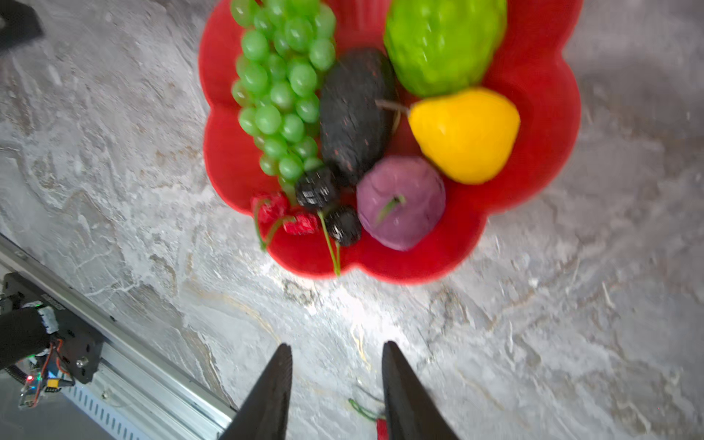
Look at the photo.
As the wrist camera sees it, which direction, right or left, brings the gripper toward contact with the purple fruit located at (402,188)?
right
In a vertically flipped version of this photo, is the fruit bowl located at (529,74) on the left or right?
right
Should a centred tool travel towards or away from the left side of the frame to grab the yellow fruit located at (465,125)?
away from
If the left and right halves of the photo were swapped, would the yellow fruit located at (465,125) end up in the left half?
yes
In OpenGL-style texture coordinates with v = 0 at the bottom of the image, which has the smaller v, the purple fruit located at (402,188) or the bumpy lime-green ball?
the purple fruit
